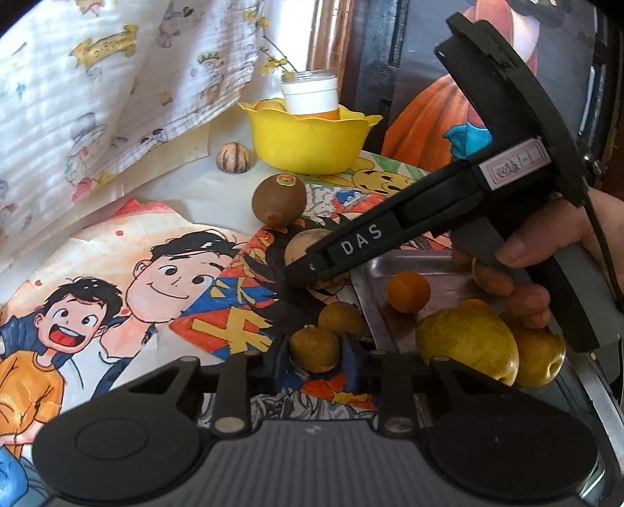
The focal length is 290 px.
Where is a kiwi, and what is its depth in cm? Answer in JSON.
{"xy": [278, 201], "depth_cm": 26.5}
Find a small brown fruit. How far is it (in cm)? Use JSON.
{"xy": [339, 317], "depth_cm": 17.4}
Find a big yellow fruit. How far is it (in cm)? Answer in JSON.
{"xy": [462, 333], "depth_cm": 14.0}
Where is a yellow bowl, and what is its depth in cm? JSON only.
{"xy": [291, 143], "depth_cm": 36.3}
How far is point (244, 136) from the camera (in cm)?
43.8
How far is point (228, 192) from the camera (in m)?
0.350
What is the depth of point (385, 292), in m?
0.227
